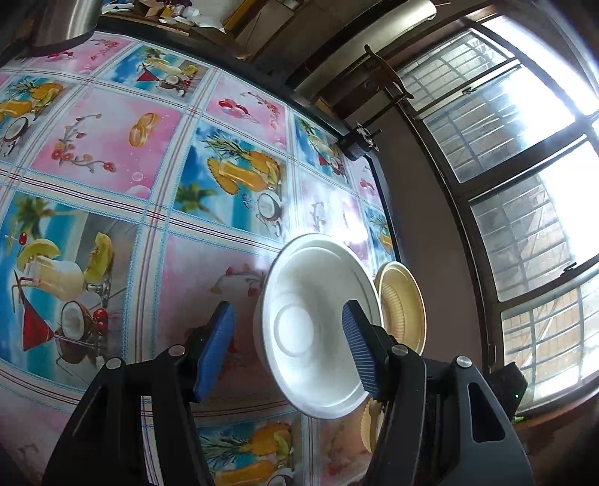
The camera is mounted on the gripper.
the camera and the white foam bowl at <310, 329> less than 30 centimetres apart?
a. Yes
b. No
a.
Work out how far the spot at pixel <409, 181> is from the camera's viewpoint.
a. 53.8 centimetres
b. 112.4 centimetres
b.
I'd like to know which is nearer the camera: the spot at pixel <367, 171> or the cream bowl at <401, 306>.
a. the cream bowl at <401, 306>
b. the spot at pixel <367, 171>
a.
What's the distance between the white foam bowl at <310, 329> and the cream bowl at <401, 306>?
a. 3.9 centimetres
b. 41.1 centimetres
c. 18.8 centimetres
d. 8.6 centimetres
c.
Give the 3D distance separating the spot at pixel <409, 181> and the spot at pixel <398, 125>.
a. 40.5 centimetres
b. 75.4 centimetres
a.
